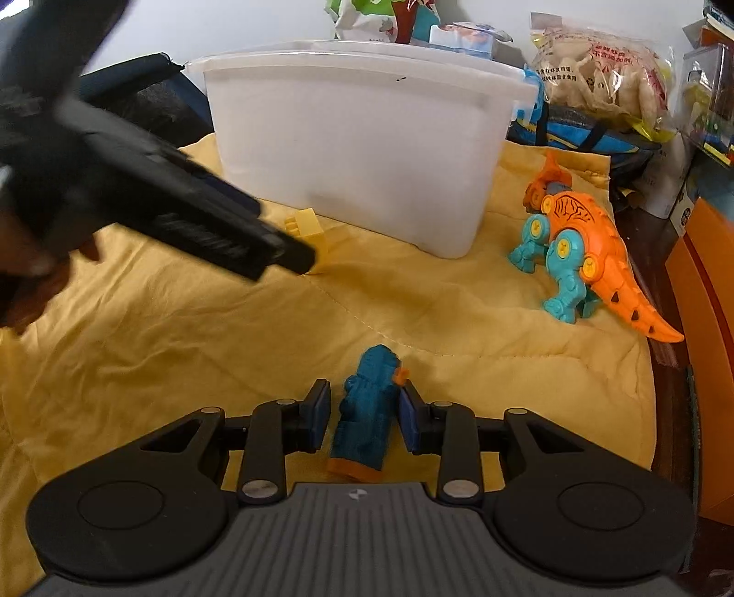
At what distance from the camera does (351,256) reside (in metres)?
0.235

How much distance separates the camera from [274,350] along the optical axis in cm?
17.7

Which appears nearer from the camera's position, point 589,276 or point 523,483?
point 523,483

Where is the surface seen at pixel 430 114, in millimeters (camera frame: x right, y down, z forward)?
(41, -112, 173)

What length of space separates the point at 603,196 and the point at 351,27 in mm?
451

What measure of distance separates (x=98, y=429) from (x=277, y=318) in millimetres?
121

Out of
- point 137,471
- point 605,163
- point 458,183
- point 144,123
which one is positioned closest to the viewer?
point 137,471

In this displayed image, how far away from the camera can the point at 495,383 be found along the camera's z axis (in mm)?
158

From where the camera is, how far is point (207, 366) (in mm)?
168

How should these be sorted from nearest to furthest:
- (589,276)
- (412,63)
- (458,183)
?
(412,63) < (589,276) < (458,183)

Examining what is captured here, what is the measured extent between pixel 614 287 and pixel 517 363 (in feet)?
0.244

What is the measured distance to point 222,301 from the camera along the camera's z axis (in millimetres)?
200

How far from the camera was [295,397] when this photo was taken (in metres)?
0.158

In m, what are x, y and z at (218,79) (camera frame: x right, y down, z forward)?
(-0.111, -0.179, 0.209)

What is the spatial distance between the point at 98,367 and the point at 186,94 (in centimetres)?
68.2

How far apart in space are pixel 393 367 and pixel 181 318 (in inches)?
5.20

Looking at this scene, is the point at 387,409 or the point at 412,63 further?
the point at 412,63

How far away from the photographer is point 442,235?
0.761 ft

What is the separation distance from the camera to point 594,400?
14.0 cm

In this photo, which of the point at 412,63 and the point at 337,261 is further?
the point at 337,261

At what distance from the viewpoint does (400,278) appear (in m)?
0.213

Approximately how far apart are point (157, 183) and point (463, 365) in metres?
0.158

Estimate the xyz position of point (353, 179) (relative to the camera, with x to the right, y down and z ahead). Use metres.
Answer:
(-0.004, -0.091, 0.232)
